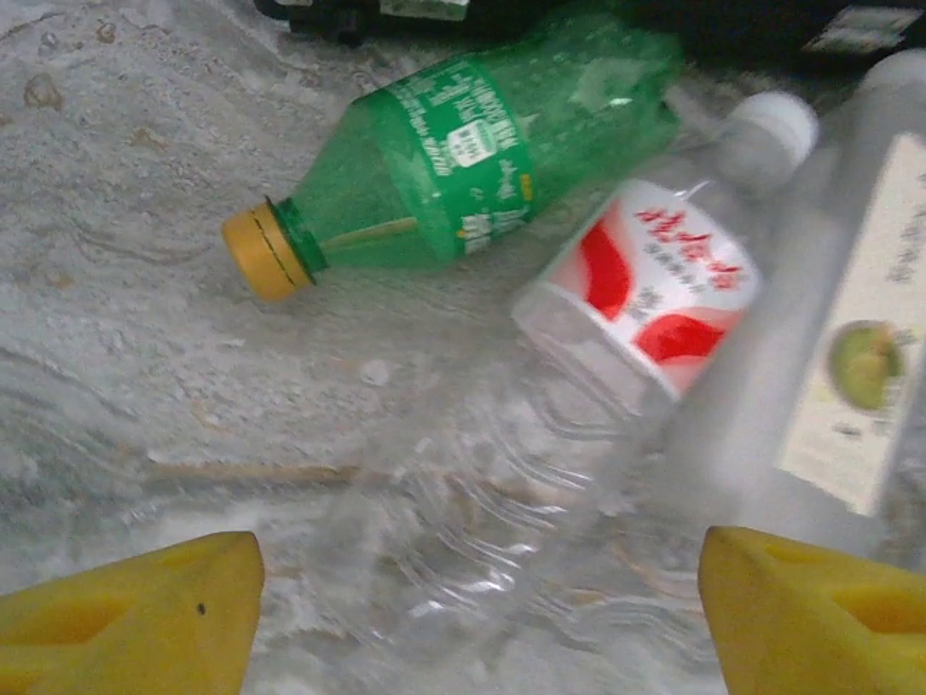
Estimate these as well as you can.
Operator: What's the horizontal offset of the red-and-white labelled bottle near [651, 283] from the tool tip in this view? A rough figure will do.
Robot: 5 cm to the right
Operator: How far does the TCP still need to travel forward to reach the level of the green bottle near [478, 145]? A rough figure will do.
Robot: 11 cm
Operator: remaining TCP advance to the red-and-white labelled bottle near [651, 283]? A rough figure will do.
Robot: 9 cm
